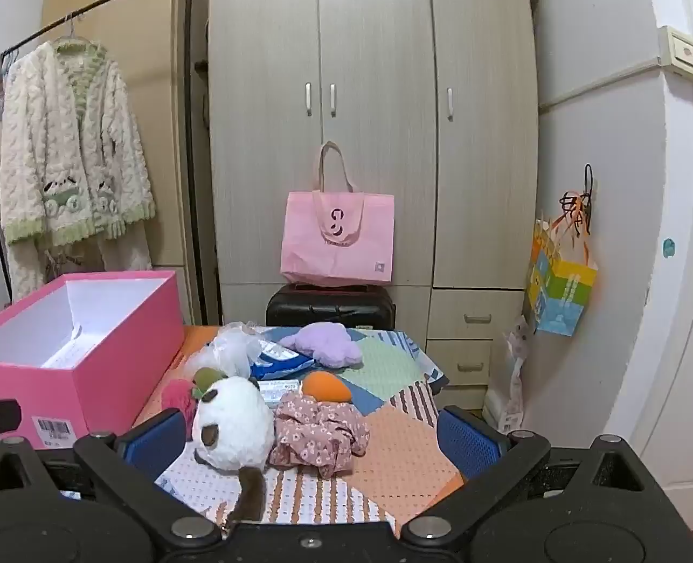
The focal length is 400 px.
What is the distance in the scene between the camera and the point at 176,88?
47.70 inches

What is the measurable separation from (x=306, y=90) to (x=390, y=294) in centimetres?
69.8

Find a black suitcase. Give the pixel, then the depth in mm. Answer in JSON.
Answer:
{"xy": [330, 306], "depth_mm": 1089}

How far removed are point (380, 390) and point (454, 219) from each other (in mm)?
893

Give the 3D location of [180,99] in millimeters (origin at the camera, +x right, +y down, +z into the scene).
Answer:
(-568, -665, 1242)

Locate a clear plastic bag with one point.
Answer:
(236,349)

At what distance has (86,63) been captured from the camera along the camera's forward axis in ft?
3.04

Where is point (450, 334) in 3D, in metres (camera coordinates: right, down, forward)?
(0.362, 0.177, 1.353)

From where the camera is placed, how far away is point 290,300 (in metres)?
1.12

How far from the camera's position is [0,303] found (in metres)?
1.20

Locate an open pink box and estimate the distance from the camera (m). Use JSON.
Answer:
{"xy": [112, 374], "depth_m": 0.328}

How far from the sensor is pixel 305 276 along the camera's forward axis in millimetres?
1128

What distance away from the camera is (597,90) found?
2.558ft

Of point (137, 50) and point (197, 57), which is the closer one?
point (137, 50)

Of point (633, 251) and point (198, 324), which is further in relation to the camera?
point (198, 324)

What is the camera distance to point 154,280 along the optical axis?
523 mm

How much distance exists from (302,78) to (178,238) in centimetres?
71.2

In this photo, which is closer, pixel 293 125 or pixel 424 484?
pixel 424 484

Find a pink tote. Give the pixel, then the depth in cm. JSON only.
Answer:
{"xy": [338, 236], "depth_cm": 112.9}

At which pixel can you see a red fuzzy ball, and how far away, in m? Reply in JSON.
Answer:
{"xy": [177, 395], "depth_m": 0.343}

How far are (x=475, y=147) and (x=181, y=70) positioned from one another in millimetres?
1033

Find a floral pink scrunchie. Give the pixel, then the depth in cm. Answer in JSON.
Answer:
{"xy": [322, 436], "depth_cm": 30.0}

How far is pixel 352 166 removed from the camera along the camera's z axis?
1.18m
